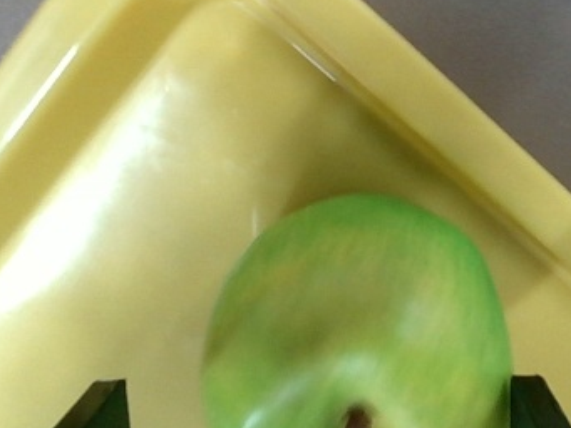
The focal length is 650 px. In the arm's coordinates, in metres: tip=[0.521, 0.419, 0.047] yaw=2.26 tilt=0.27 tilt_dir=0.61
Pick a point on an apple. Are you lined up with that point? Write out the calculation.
Apple: at (357, 408)
Going straight down, the gripper lands at: (321, 390)
Error right in the picture: about 0.009 m
Error up in the picture: about 0.014 m (as if seen from straight overhead; perspective puts the point's pixel below the landing spot)
Picture right, in the arm's axes = (cos(yaw), sin(yaw)) = (cos(2.26), sin(2.26)) = (-0.636, 0.772)
Picture up, in the arm's axes = (-sin(yaw), cos(yaw)) = (-0.772, -0.636)
Move = error right * picture right + error up * picture up = 0.009 * (-0.636, 0.772) + 0.014 * (-0.772, -0.636) = (-0.017, -0.002) m
Goal = tip + move = (0.521, 0.419) + (-0.017, -0.002) = (0.504, 0.417) m
Length of the move = sqrt((-0.017)^2 + (-0.002)^2) = 0.017 m
Lined up (within 0.02 m)? 0.017 < 0.02, so yes
